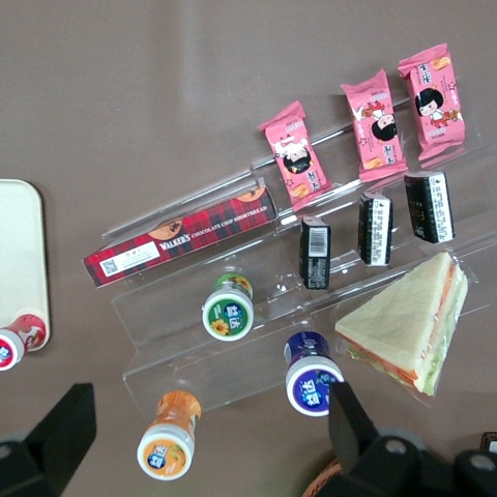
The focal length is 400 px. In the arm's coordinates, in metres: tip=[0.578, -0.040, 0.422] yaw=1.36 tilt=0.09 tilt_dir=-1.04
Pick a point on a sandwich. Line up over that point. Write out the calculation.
Sandwich: at (403, 328)
Where the gripper would land: (255, 231)
Gap right in the image: about 0.143 m
Gap up in the image: about -0.063 m
Image right, in the arm's axes = (cos(yaw), sin(yaw)) = (cos(1.36), sin(1.36)) = (0.209, 0.978)
Image up, in the arm's axes = (-sin(yaw), cos(yaw)) = (-0.978, 0.209)
Move = gap right * image right + gap up * image up = 0.143 * (0.209, 0.978) + (-0.063) * (-0.978, 0.209) = (0.092, 0.127) m
Goal = tip + move = (0.578, -0.040) + (0.092, 0.127) = (0.670, 0.087) m
Distance to move = sqrt(0.092^2 + 0.127^2) = 0.157 m
Lined up before the move (within 0.02 m)? 0.157 >= 0.02, so no
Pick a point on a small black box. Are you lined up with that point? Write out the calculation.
Small black box: at (315, 232)
Where the gripper would land: (255, 231)
Gap right in the image: about 0.069 m
Gap up in the image: about 0.016 m
Image right, in the arm's axes = (cos(yaw), sin(yaw)) = (cos(1.36), sin(1.36)) = (0.209, 0.978)
Image up, in the arm's axes = (-sin(yaw), cos(yaw)) = (-0.978, 0.209)
Move = gap right * image right + gap up * image up = 0.069 * (0.209, 0.978) + 0.016 * (-0.978, 0.209) = (-0.001, 0.071) m
Goal = tip + move = (0.578, -0.040) + (-0.001, 0.071) = (0.577, 0.031) m
Distance to move = sqrt((-0.001)^2 + 0.071^2) = 0.071 m
Lined up (within 0.02 m)? 0.071 >= 0.02, so no
